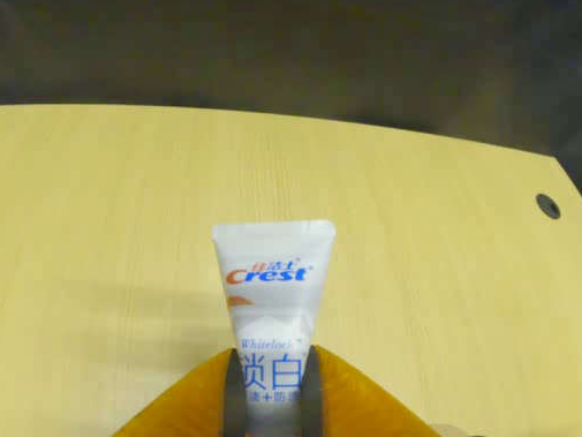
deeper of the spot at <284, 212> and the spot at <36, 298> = spot at <284, 212>
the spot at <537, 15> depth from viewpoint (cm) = 36.4
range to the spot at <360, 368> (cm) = 29.9
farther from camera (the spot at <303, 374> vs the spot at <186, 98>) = spot at <186, 98>
